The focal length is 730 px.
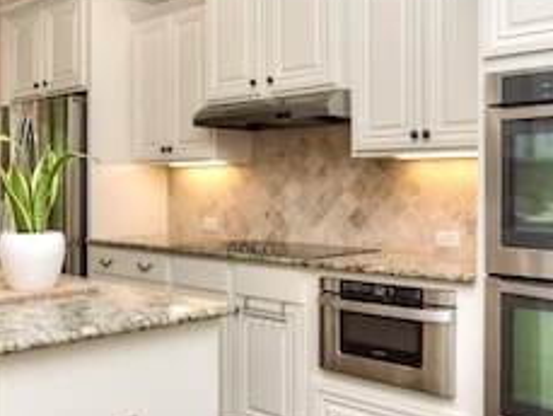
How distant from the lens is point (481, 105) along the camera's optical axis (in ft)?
8.28

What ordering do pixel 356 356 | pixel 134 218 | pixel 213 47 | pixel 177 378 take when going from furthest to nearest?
1. pixel 134 218
2. pixel 213 47
3. pixel 356 356
4. pixel 177 378

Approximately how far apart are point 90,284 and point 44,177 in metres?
0.35

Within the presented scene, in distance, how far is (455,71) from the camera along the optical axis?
2886 mm

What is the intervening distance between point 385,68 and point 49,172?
1.59 meters

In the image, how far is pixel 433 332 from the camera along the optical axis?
265cm

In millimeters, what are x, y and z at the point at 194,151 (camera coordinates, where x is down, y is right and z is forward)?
(-310, -457, 3974)

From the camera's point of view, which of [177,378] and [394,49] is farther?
[394,49]

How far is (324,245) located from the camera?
12.1 feet

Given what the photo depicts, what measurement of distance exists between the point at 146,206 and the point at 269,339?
1.59 meters

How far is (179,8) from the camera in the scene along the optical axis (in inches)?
160

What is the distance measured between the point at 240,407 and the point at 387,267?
103 cm

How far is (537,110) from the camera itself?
93.8 inches

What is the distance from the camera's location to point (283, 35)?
3406 millimetres

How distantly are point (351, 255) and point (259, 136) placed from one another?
1088 mm

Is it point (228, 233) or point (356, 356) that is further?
point (228, 233)

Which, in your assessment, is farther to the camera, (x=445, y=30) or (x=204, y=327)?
(x=445, y=30)

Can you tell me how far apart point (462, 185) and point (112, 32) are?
2.25 m

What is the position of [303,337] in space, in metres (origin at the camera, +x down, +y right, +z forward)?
(0.54, 0.10, 3.08)

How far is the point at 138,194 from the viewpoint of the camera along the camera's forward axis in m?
4.42

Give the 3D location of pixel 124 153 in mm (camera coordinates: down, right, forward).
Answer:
(-325, -919, 4330)

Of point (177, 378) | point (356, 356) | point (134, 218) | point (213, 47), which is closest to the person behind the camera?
point (177, 378)

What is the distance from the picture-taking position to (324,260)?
303 cm
